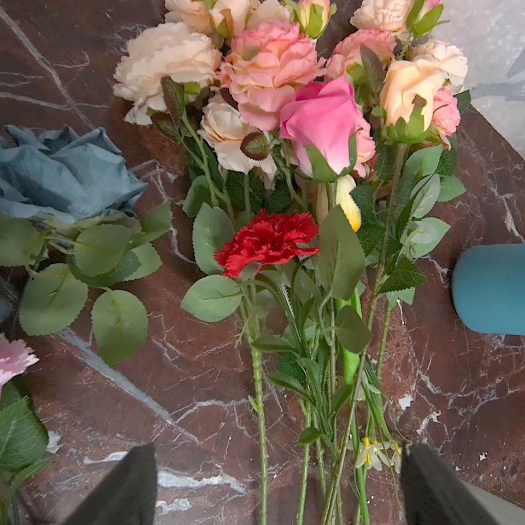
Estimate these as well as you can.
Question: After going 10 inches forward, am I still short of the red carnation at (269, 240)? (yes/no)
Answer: no

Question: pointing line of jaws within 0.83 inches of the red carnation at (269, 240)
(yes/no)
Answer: yes

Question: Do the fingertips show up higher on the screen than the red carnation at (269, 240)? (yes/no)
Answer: no

